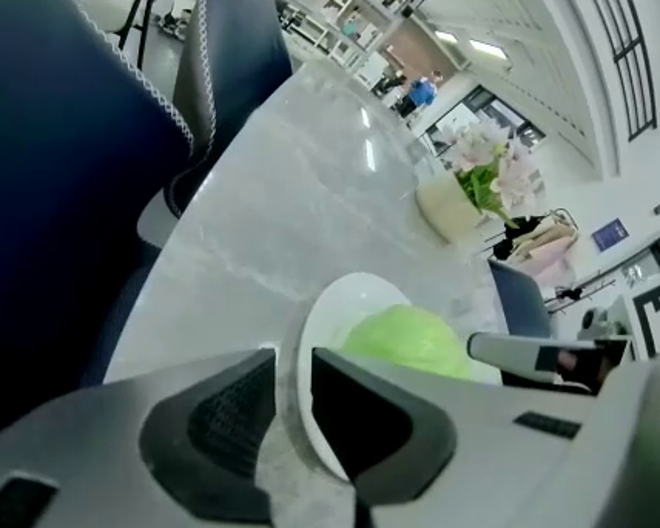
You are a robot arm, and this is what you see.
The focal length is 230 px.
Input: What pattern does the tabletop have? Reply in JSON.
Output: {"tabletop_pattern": "marbled"}
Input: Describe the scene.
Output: A gripper with black fingertips reaches over a light, marbled table, where a round green object rests on a white plate. A pot of pale pink and white flowers stands farther along the table, with dark blue chairs beside it. The tilted background shows a bright indoor space with shelves, ceiling lights and a person in blue.
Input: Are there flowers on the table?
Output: Yes, in a pot.
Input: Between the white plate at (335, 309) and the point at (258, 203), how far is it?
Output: Approximately 3.9 inches
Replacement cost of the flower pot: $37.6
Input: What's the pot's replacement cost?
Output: $37.6
